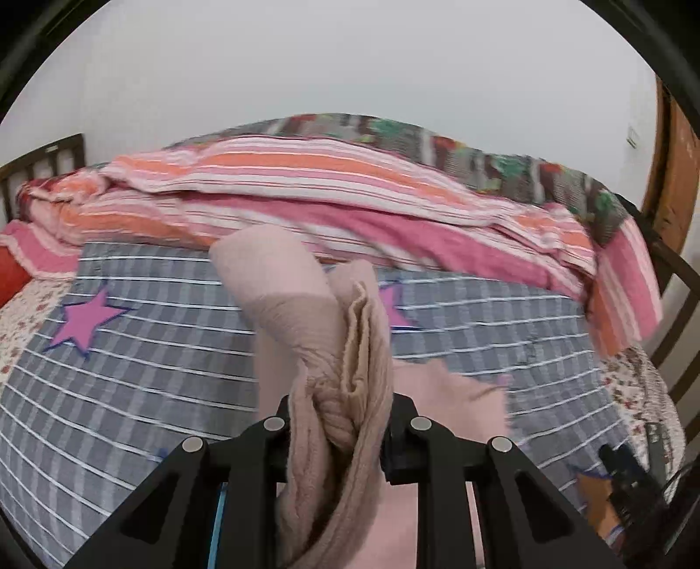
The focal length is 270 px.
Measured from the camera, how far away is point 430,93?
0.43m

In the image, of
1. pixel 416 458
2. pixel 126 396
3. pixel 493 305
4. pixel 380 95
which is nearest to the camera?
pixel 416 458

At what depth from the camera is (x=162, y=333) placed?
0.30 meters

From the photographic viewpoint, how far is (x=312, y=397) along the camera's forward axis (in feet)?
0.28

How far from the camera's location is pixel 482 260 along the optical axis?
0.40 meters

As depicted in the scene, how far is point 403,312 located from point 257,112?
554mm

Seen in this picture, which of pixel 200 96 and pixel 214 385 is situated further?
pixel 200 96

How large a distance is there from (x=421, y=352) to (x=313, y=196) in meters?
0.26

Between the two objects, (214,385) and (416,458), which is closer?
(416,458)

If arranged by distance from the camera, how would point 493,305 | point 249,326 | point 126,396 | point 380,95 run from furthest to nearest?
point 380,95 → point 493,305 → point 249,326 → point 126,396

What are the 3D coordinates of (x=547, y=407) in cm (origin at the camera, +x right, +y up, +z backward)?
(27.2, -14.0, -26.8)

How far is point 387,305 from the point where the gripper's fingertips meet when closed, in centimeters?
26.0

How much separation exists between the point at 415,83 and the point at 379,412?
627 mm

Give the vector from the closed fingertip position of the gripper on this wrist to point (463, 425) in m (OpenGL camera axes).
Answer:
(0.118, -0.087, -0.102)

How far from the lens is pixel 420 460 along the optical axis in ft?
0.22

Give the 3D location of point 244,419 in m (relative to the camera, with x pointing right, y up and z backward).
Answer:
(-0.099, -0.112, -0.233)

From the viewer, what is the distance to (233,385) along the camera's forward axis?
0.867 ft

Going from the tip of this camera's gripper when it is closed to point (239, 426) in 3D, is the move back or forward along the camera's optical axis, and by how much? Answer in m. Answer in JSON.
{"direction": "forward", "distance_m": 0.094}

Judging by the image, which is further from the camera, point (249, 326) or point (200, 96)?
point (200, 96)

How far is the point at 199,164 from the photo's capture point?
0.36 m

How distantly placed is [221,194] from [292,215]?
0.415 feet

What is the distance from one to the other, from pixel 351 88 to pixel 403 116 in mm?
128

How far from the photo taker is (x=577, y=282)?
41.3 cm

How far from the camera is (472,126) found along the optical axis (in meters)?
0.45

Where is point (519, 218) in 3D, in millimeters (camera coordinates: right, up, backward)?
(334, 166, -421)

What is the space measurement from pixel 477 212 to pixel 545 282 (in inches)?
7.32

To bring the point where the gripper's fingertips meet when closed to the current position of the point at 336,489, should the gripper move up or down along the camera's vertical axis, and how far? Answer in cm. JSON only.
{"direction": "down", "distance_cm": 2.5}
